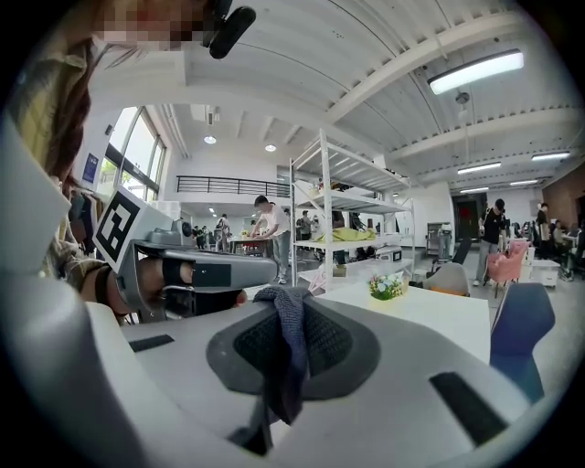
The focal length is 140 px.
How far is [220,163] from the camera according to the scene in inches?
247.04

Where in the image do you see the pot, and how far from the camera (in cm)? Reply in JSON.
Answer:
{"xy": [386, 287], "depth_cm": 51.0}

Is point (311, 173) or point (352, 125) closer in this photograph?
point (311, 173)

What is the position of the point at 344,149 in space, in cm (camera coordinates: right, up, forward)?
(43.8, 75.3, 114.9)

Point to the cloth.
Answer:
(287, 357)

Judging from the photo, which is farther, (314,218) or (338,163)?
(314,218)

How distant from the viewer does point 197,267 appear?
10.2cm

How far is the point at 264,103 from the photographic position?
4.388 ft

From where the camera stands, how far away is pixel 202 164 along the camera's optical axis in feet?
19.309

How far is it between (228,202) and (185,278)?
750.8cm

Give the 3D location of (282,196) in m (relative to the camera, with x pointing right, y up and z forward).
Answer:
(-0.840, 1.939, 7.956)

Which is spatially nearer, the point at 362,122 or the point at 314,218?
the point at 362,122

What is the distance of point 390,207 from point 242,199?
6.860m

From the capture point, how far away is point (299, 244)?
1.413 meters

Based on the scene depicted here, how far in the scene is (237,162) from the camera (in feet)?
21.790

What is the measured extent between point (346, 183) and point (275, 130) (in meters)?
6.312

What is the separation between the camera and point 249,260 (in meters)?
0.127

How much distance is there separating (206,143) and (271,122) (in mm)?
3698

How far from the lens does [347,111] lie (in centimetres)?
146.1
